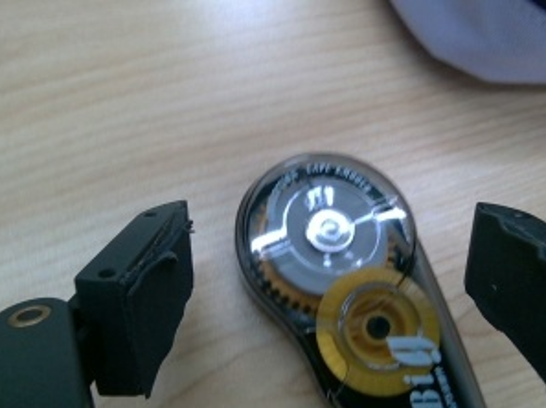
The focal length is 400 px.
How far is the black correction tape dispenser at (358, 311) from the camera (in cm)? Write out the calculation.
Real size ≈ 3.5 cm
Endpoints: (292, 337), (435, 282)
Apparent size = √((435 - 292)² + (337 - 282)²) = 153 px
Depth = focal length × real size / apparent size = 400 × 3.5 / 153 = 9.2 cm
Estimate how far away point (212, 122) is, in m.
0.14
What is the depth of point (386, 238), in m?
0.09
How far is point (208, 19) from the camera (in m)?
0.15
